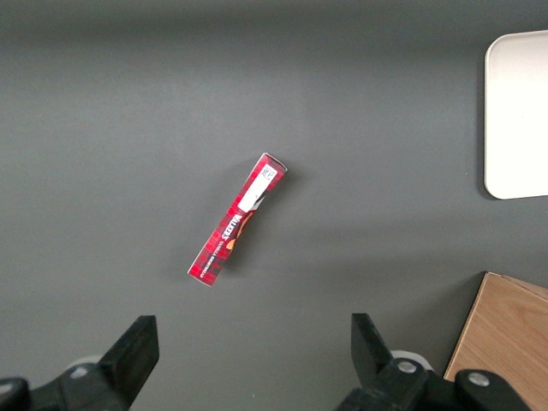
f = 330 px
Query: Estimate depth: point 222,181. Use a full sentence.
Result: Point 222,181 appears at a camera distance of 55.6 centimeters.
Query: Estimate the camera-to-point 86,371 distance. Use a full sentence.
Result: Looking through the camera, point 86,371 is about 9.9 centimeters away.
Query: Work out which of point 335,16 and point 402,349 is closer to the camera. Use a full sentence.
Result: Of point 335,16 and point 402,349, the shallower in depth is point 335,16.
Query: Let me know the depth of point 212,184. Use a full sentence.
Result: From where the picture was taken, point 212,184 is about 55.8 centimeters away.
